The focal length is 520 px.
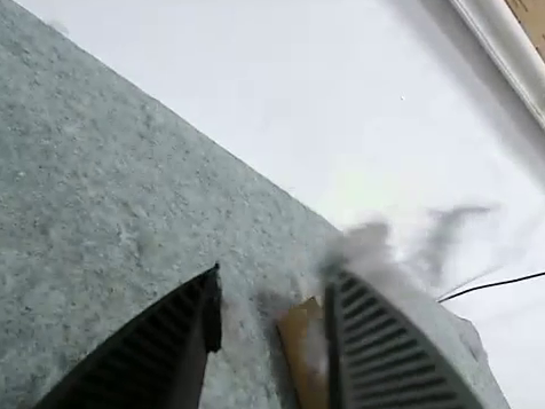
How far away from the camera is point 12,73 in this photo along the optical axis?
1.021 feet

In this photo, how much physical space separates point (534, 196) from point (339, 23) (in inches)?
13.67

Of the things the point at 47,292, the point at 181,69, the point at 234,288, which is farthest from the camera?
the point at 181,69

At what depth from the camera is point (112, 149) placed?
342 mm

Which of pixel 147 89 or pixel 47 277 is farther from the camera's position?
pixel 147 89

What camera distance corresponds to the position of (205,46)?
0.433 meters

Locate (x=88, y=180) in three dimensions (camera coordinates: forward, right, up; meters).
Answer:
(0.304, -0.110, 0.014)

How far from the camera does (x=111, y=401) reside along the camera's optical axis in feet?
0.280

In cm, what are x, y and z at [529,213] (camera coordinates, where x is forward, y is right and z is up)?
(65.0, 31.4, -1.1)

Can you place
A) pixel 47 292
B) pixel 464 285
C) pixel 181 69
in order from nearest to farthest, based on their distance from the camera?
1. pixel 47 292
2. pixel 181 69
3. pixel 464 285

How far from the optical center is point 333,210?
58.5 cm

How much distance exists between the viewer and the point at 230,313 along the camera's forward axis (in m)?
0.329

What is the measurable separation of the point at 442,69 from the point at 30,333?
420 mm

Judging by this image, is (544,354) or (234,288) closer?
(234,288)

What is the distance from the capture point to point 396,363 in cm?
9.5

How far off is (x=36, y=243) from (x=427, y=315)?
0.498 m

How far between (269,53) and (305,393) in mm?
277

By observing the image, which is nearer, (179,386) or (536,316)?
(179,386)

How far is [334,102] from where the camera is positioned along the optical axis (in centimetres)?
49.3

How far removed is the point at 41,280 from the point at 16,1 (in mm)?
240

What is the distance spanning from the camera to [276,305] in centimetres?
37.7

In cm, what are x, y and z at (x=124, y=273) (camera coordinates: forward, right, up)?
(28.0, -8.1, -3.8)

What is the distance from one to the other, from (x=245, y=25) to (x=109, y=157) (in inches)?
6.75
